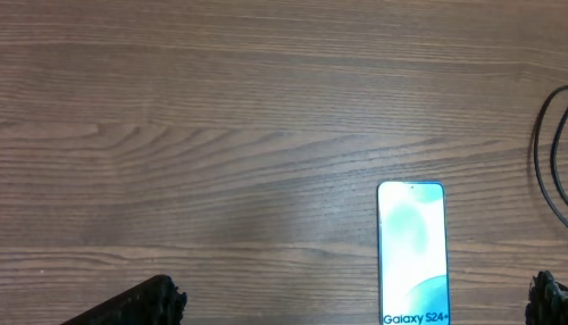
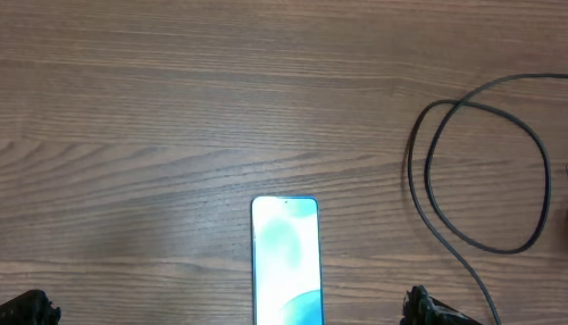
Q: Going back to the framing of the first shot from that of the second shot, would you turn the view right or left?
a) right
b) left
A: b
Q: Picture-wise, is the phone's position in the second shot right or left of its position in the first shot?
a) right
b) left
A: b
